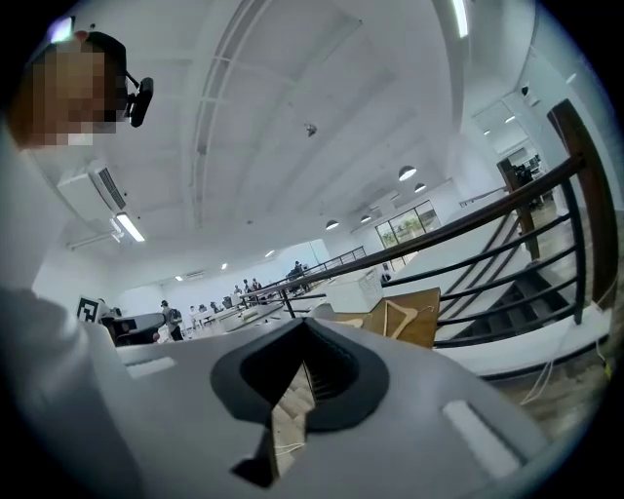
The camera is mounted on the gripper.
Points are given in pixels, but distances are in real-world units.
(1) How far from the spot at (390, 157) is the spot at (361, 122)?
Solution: about 2.19 m
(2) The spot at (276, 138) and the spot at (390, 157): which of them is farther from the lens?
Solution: the spot at (390, 157)
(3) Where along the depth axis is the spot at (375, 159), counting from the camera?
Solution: about 4.20 m
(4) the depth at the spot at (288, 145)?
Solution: about 2.87 m
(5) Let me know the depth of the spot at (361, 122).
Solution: about 2.73 m
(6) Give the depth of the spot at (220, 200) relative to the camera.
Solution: about 3.65 m
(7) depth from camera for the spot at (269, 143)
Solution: about 2.64 m
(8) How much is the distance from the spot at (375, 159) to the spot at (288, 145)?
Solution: about 3.07 m
